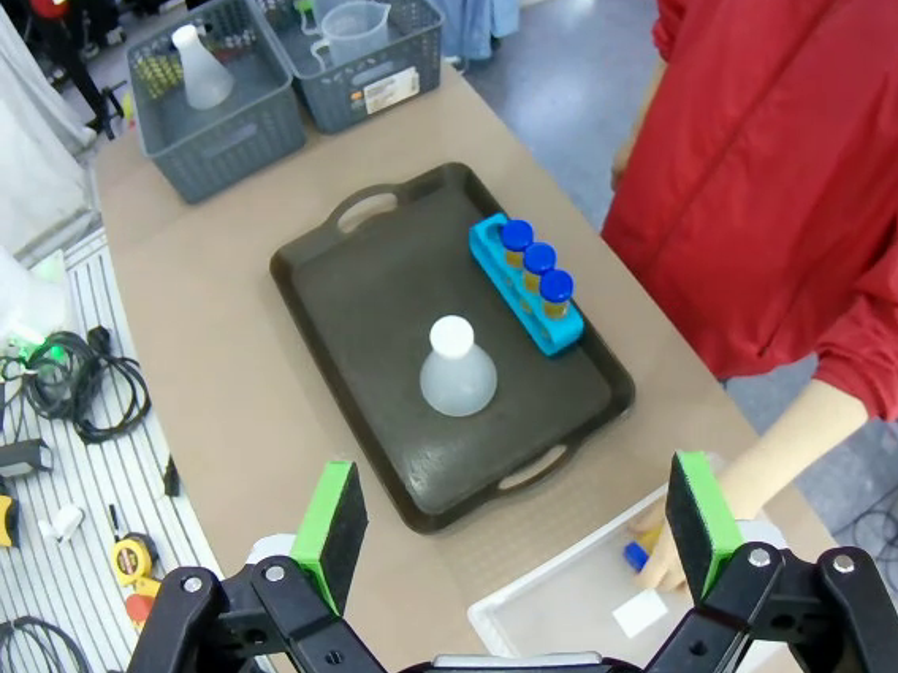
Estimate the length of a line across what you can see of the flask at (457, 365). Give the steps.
True span ≈ 7.4 cm
Endpoints: (422, 365), (494, 365)
Apparent span = 494 - 422 = 72 px
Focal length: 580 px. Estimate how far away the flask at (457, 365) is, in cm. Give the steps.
Depth = focal length · true span / apparent span = 580 · 7.4 / 72 = 59.6 cm
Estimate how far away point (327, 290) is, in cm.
67.8
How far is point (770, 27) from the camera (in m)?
0.44
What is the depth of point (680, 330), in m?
0.73
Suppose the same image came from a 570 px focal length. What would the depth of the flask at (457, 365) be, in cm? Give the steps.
Depth = focal length · true span / apparent span = 570 · 7.4 / 72 = 58.6 cm
